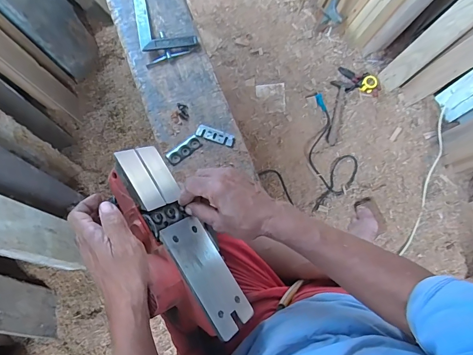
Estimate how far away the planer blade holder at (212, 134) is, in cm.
75.6
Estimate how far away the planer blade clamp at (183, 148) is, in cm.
75.0
